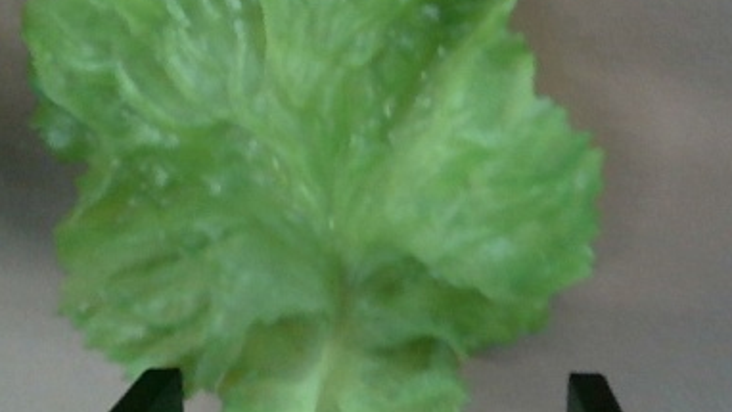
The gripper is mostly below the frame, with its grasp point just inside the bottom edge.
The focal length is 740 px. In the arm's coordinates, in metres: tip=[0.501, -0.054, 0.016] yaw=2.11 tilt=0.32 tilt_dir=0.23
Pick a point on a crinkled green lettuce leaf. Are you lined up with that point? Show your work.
Crinkled green lettuce leaf: at (338, 200)
Where the gripper would land: (384, 380)
Gap right in the image ≈ -0.008 m
Gap up in the image ≈ 0.049 m
Image right, in the arm's axes = (cos(yaw), sin(yaw)) = (cos(2.11), sin(2.11)) = (-0.513, 0.858)
Image up, in the arm's axes = (-sin(yaw), cos(yaw)) = (-0.858, -0.513)
Move = gap right * image right + gap up * image up = -0.008 * (-0.513, 0.858) + 0.049 * (-0.858, -0.513) = (-0.038, -0.032) m
New position = tip + move = (0.501, -0.054) + (-0.038, -0.032) = (0.463, -0.086) m
Distance to move = sqrt((-0.038)^2 + (-0.032)^2) = 0.050 m
Lined up (within 0.02 m)? 0.050 >= 0.02, so no
